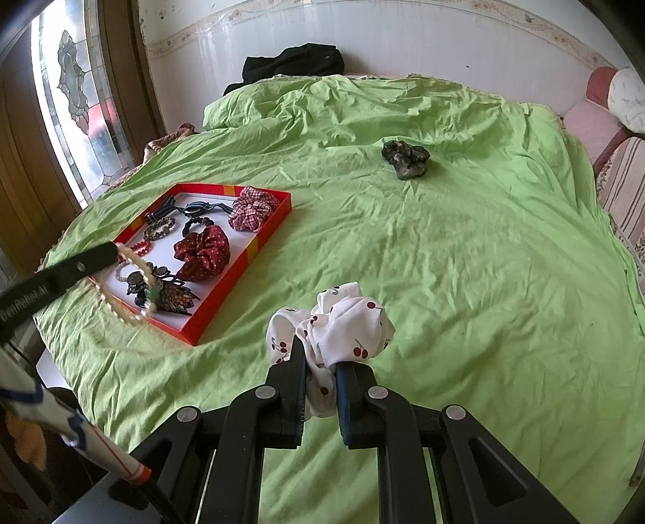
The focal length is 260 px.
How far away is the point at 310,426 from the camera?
17.4cm

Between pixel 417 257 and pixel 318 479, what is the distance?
27.4 cm

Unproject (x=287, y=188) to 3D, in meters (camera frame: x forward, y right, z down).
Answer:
(0.447, -0.062, -0.133)

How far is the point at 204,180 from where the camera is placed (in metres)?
0.51

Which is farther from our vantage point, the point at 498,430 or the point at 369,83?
the point at 369,83

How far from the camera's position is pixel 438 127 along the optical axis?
1.586 ft

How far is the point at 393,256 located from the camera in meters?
0.32

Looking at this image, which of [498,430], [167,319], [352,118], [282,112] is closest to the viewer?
[498,430]

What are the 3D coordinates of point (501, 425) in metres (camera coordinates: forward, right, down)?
(0.149, 0.162, 0.142)

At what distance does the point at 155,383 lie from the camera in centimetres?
18.8

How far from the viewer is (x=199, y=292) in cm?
27.9

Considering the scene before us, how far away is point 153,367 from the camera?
20.1 cm

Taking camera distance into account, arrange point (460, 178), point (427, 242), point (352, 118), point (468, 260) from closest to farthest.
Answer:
1. point (468, 260)
2. point (427, 242)
3. point (460, 178)
4. point (352, 118)

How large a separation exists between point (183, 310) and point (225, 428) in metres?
0.23

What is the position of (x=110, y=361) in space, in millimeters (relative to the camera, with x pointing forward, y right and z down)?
(198, -242, 110)

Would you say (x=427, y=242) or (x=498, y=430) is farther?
(x=427, y=242)

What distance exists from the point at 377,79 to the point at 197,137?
53.9 cm

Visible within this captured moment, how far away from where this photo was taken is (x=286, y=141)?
594 millimetres

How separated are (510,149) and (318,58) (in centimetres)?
61.7

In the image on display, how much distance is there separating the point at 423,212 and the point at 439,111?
31.0 centimetres

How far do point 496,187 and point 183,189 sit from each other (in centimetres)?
64.6

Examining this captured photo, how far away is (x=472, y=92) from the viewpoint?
452mm

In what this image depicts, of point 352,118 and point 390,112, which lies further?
point 352,118
